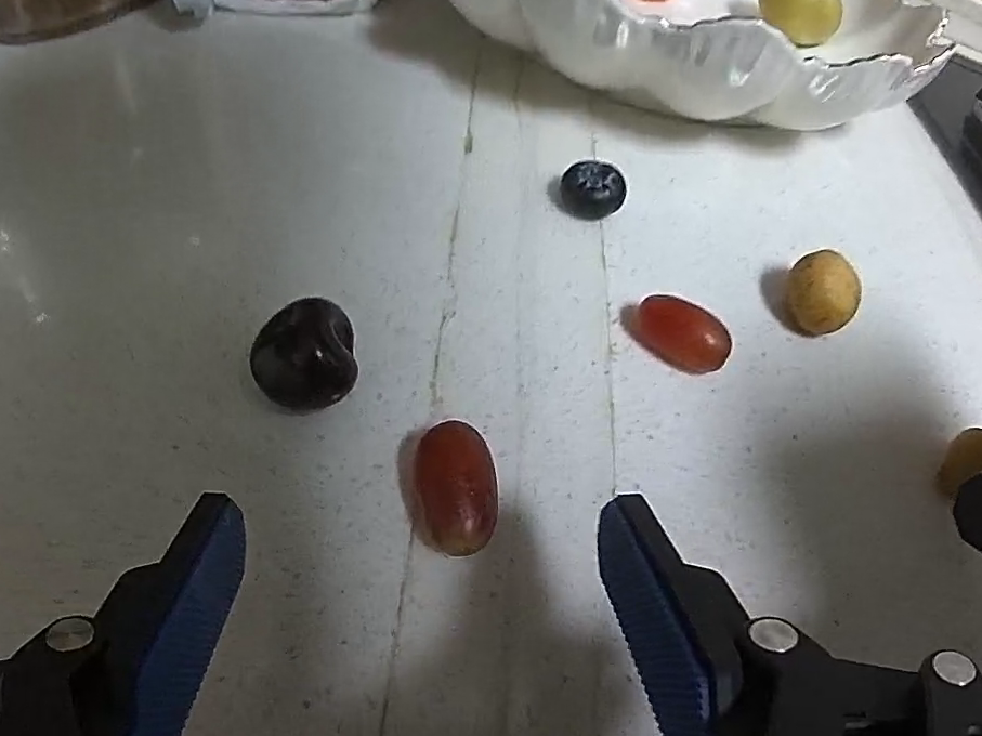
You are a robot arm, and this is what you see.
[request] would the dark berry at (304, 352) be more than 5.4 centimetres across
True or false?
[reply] false
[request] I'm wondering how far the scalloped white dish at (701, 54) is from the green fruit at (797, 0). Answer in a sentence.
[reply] Going straight from the green fruit at (797, 0) to the scalloped white dish at (701, 54) covers 15.2 centimetres.
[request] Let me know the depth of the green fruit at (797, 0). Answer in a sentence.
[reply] The green fruit at (797, 0) is at a depth of 27.3 centimetres.
